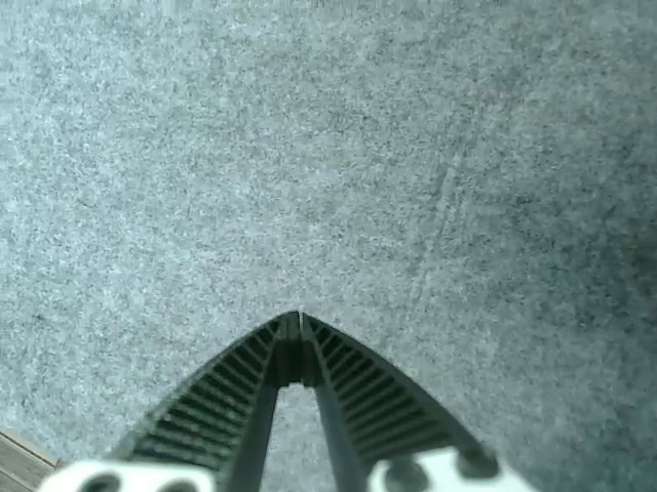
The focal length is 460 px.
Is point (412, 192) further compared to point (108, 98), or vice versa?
point (108, 98)

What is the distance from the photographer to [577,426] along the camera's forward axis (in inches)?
8.88

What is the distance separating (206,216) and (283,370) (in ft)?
0.58

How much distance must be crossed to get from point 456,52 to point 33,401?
334mm

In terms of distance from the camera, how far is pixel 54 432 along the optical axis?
0.966ft

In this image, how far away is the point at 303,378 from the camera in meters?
0.12

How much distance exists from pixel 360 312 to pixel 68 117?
23.0 centimetres

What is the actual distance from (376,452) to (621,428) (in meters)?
0.20

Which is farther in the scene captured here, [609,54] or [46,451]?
[46,451]

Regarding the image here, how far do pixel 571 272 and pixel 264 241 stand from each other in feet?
0.54

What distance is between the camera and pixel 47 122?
0.31 m

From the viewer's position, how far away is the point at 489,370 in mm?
237

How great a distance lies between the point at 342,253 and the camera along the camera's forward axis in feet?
0.85

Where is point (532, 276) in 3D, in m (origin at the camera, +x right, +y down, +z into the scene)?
(0.104, 0.015, 0.235)

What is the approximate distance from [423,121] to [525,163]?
0.06m

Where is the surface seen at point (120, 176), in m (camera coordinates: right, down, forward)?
(-0.130, -0.044, 0.295)

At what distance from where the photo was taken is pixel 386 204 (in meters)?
0.25

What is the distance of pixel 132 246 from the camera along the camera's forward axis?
290 mm

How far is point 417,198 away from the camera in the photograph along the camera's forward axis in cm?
25.0

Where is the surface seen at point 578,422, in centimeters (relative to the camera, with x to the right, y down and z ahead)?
(12.2, 8.6, 22.6)
